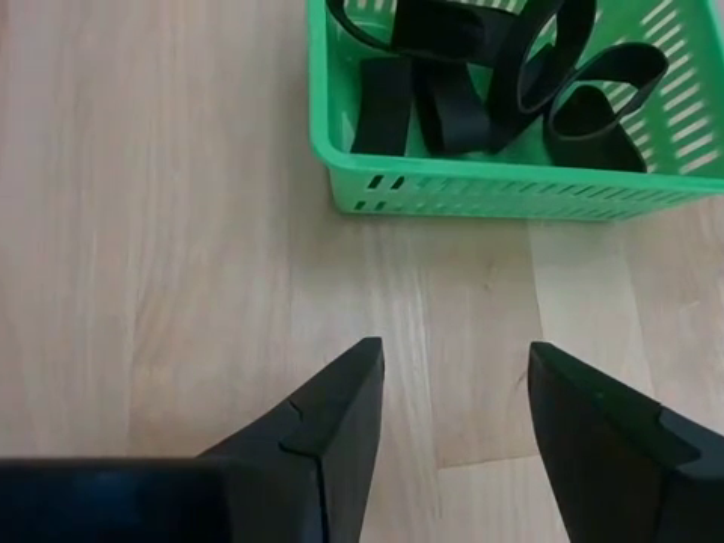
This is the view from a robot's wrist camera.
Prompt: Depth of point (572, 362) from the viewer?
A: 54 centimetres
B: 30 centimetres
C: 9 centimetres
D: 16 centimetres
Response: C: 9 centimetres

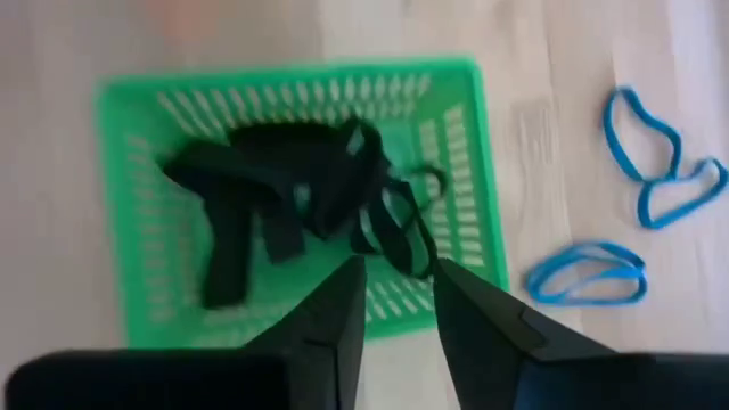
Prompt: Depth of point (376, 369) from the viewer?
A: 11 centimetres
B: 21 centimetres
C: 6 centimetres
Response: B: 21 centimetres

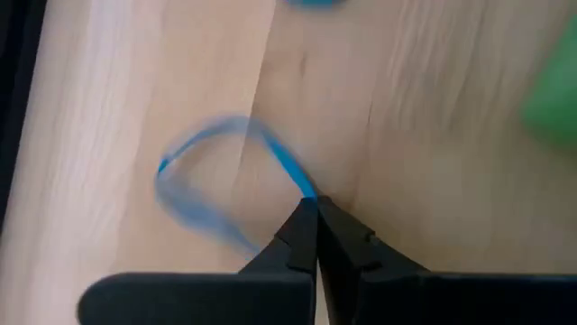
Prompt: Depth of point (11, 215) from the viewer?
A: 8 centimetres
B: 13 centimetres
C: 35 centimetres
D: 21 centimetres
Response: B: 13 centimetres

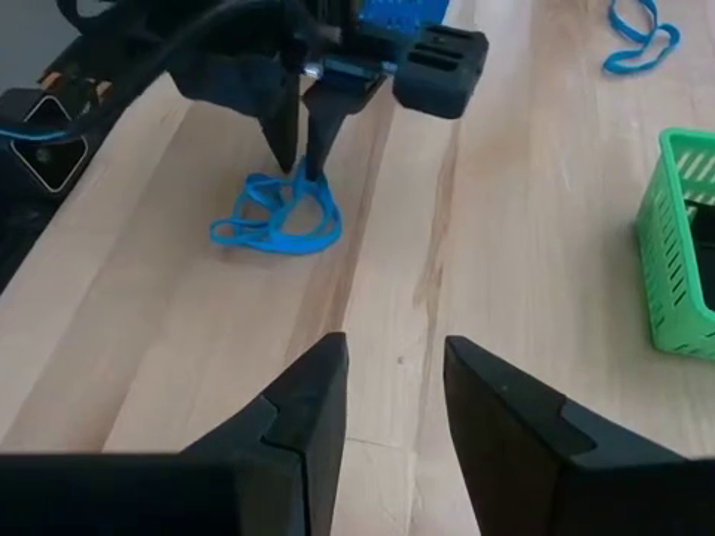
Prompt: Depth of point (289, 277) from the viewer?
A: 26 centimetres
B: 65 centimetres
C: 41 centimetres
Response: A: 26 centimetres

